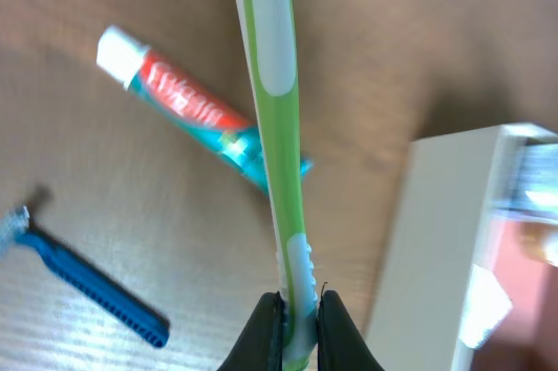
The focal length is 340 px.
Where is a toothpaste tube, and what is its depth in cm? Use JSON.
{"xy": [127, 58], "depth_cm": 19.2}
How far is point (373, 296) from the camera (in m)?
0.270
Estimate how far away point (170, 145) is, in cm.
21.8
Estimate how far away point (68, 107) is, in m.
0.200
